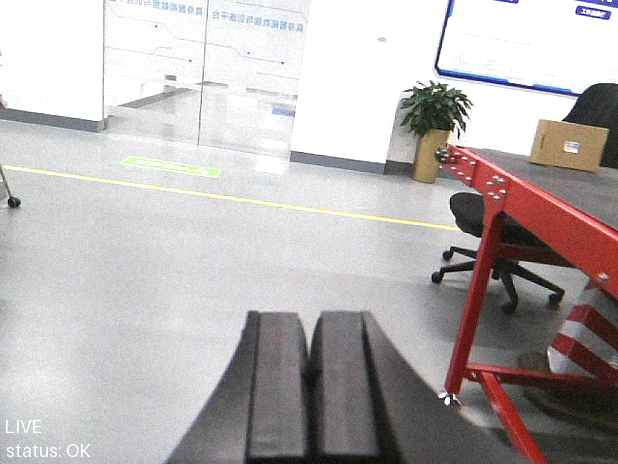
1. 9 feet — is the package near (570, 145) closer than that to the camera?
Yes.
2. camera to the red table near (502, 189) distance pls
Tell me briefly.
It's about 4.4 feet away.
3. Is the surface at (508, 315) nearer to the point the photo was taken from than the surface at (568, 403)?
No.
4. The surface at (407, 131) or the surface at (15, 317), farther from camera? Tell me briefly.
The surface at (407, 131) is further away.
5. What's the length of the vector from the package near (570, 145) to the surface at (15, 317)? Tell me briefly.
Roughly 6.5 feet.
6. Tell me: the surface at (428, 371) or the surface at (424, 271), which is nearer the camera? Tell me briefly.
The surface at (428, 371) is closer to the camera.
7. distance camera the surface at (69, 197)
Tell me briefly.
That's 9.3 feet.
